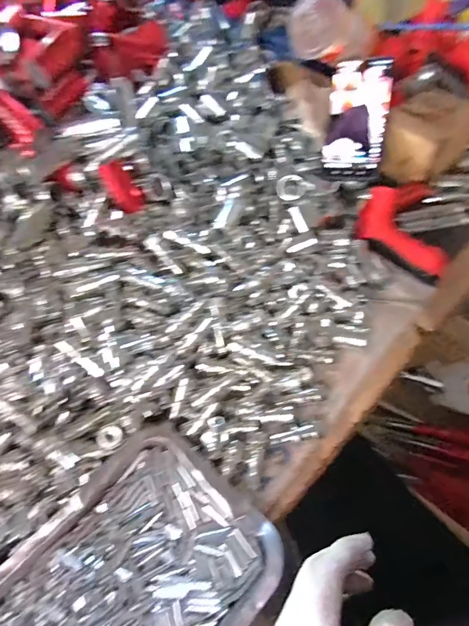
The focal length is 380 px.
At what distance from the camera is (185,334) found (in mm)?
392

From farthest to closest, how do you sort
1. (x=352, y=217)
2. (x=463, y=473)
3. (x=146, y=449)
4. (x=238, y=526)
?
(x=463, y=473), (x=352, y=217), (x=146, y=449), (x=238, y=526)

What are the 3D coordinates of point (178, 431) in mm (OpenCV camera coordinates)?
(-56, 118, 381)

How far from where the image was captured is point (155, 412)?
395mm

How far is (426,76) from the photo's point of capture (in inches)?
19.73

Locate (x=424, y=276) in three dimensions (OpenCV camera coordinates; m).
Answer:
(0.227, -0.043, 0.454)

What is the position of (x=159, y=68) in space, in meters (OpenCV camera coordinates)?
(-0.105, -0.341, 0.531)

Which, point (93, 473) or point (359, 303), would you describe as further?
point (359, 303)

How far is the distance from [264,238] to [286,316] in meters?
0.110

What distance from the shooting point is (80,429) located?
0.374m

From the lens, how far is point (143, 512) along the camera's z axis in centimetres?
35.7

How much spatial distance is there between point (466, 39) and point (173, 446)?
61.9cm

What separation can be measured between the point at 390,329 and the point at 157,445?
0.287m

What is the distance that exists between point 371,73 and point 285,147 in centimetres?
13.7

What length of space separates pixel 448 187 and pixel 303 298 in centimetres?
28.1

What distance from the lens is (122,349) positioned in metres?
0.368

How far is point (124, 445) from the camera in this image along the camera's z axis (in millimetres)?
374

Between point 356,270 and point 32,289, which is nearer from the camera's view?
point 32,289

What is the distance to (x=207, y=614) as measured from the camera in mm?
315

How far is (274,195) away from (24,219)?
0.298m

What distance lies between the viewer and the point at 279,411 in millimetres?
393

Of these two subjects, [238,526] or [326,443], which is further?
[326,443]

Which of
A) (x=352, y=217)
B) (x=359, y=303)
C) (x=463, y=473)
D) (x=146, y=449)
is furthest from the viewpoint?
(x=463, y=473)
